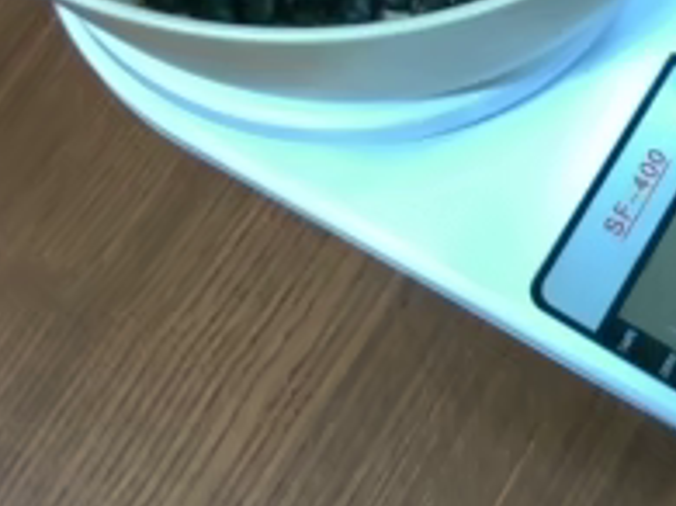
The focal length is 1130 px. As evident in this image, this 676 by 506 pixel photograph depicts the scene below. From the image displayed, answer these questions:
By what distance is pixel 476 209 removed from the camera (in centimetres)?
24.9

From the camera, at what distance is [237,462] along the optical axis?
26.7 centimetres

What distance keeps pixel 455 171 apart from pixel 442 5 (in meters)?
0.036

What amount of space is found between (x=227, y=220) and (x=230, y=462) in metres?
0.057

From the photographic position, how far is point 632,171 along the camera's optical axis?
24.6 centimetres

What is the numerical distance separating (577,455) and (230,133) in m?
0.106

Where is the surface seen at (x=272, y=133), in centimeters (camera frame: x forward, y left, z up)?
(25.5, 1.3, 2.6)

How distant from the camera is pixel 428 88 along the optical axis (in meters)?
0.215

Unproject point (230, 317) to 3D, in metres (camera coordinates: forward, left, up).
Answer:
(0.277, 0.023, -0.015)

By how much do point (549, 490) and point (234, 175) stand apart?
0.350 ft

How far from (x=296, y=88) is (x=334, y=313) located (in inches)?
3.00

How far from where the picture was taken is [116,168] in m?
0.292

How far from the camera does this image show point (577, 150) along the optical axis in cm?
24.8

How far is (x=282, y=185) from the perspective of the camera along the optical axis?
0.858 feet

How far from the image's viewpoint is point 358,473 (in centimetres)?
26.2

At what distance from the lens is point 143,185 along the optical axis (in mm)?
290

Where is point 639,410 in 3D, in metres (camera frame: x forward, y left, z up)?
(0.253, -0.069, -0.037)
